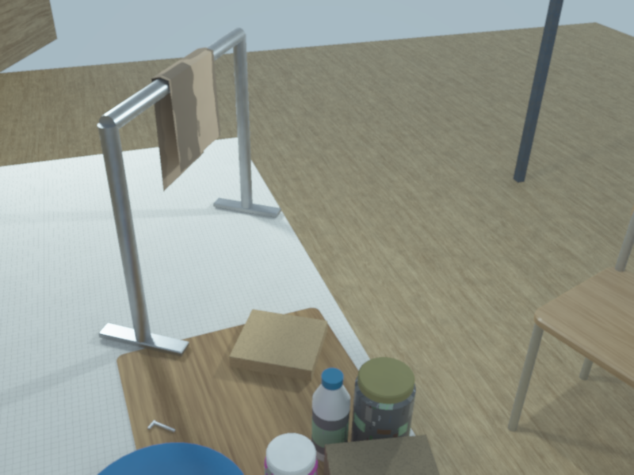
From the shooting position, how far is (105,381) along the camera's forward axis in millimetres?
1064

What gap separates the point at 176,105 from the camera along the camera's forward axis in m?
1.071

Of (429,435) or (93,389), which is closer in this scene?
(93,389)

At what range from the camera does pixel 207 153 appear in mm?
1787

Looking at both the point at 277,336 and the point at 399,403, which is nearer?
the point at 399,403

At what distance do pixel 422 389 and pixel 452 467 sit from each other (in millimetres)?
312

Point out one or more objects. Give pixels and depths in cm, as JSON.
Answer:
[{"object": "jar", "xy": [383, 400], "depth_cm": 84.8}, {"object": "box", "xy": [280, 344], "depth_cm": 110.8}, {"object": "bottle", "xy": [330, 412], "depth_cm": 88.1}]

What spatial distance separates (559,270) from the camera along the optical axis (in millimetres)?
2776

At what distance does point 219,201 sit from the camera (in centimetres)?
154.0

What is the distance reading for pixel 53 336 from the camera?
45.38 inches

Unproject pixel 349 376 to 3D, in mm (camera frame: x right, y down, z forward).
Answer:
(55, 232, 1082)

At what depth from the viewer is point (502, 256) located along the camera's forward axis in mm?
2854

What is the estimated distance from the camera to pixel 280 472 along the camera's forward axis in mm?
783

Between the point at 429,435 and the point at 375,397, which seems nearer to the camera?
the point at 375,397

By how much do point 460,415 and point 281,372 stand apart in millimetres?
1193

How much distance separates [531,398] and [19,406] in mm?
1660

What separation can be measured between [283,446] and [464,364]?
158.5 centimetres

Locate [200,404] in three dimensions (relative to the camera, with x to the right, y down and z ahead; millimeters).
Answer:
(-184, 263, 1025)
